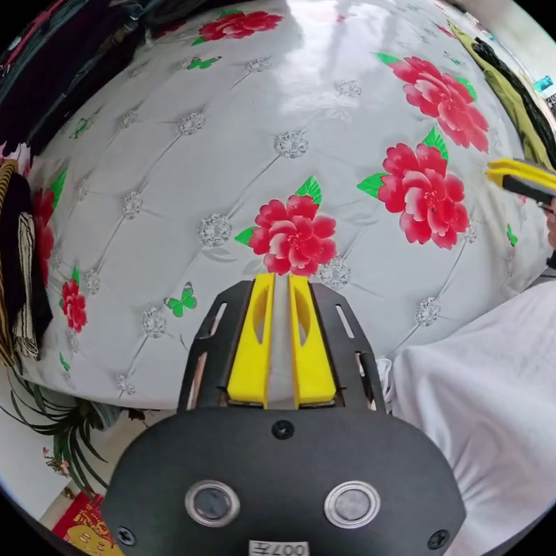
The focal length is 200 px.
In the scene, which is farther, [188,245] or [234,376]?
[188,245]

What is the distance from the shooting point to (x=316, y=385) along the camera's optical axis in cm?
6.3

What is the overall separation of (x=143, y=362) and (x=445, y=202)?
0.354 metres

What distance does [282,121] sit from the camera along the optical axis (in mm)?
152

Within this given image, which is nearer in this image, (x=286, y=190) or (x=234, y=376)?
(x=234, y=376)

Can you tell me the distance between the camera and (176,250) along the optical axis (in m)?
0.165

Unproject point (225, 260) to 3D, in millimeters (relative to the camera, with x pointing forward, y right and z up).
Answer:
(164, -44, 15)

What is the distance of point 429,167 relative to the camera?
5.82 inches

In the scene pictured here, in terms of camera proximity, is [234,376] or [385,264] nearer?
[234,376]

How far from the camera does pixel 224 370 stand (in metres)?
0.066

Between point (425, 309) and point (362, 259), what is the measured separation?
82 millimetres

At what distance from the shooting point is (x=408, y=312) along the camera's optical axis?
15.5 cm

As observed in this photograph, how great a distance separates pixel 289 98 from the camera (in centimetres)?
15.0

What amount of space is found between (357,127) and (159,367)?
1.012ft

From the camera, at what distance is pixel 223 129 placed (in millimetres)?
155

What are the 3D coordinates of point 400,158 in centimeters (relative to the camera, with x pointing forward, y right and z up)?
(14.9, 11.8, 11.6)

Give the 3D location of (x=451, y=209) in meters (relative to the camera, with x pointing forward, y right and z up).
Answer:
(0.149, 0.179, 0.071)

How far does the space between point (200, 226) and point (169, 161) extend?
81 millimetres

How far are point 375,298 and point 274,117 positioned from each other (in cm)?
19.1

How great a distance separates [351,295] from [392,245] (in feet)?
0.191

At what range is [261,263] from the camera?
0.534ft
